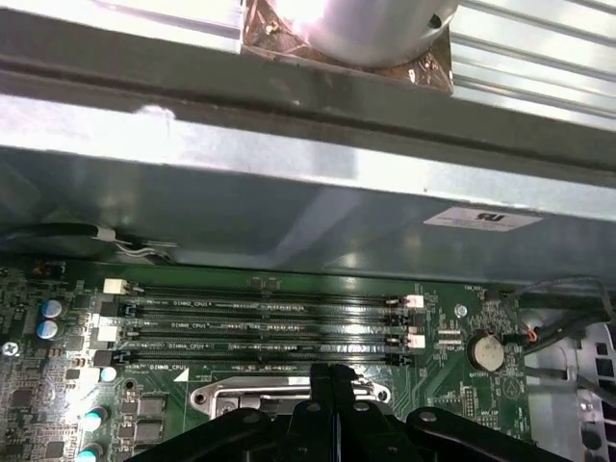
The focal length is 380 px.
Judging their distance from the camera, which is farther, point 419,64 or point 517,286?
point 419,64

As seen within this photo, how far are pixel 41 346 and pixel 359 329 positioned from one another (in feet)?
0.50

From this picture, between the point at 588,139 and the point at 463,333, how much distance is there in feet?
0.58

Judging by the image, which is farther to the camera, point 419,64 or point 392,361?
point 419,64

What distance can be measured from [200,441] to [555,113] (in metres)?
0.36

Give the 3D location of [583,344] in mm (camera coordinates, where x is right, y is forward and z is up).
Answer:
(191, 260, -75)

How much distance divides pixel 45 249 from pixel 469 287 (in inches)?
8.73

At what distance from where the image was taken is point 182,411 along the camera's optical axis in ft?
0.58

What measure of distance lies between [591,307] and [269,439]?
0.848 feet

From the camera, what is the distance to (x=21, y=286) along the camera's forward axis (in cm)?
17.3

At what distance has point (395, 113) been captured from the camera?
0.06m

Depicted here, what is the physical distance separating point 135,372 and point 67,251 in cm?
6.3

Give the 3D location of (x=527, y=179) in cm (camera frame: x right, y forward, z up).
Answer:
(4.0, 6.8, 1.0)

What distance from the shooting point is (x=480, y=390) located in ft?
0.72

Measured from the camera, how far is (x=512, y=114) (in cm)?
6.7

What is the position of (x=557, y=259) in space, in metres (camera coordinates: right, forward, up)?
(0.109, 0.164, -0.010)

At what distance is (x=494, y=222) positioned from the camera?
0.372 feet

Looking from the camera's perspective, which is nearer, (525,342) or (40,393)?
(40,393)

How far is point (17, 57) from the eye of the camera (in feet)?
0.16

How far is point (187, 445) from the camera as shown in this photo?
89 mm

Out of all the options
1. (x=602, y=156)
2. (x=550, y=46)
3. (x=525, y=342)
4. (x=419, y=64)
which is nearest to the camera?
(x=602, y=156)

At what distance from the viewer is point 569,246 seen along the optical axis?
143 millimetres

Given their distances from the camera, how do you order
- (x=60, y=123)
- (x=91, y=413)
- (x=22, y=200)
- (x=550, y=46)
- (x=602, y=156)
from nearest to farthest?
(x=60, y=123), (x=602, y=156), (x=22, y=200), (x=91, y=413), (x=550, y=46)
